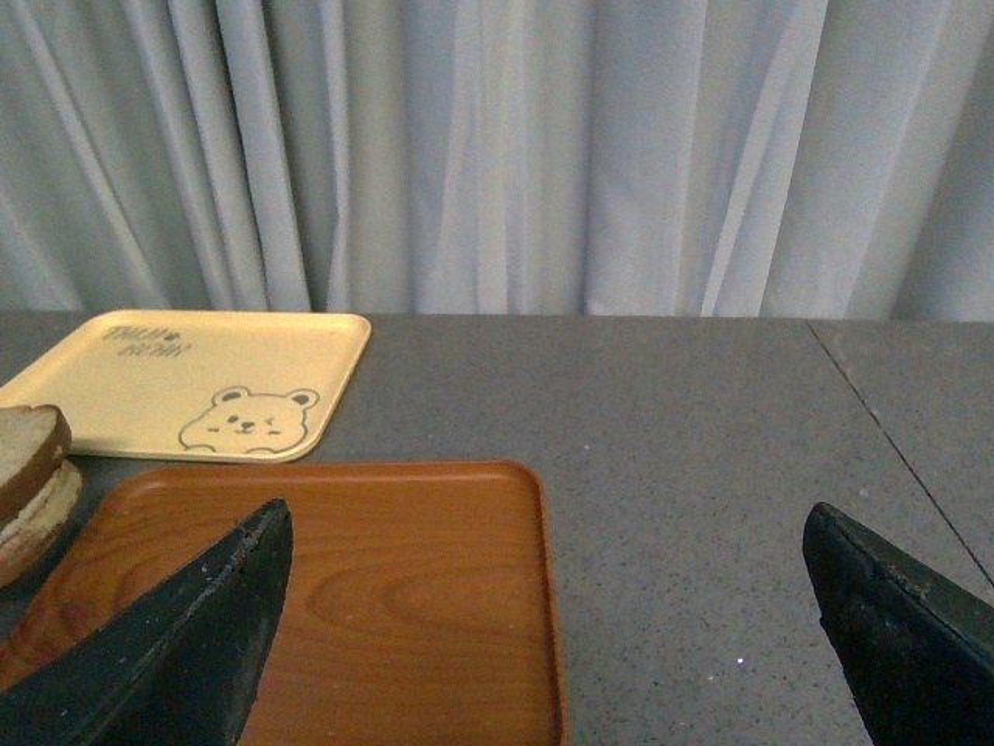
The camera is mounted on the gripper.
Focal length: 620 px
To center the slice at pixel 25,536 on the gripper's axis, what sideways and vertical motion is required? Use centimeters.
Left by 27.9cm; down by 18.4cm.
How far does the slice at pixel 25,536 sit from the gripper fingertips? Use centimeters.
38.0cm.
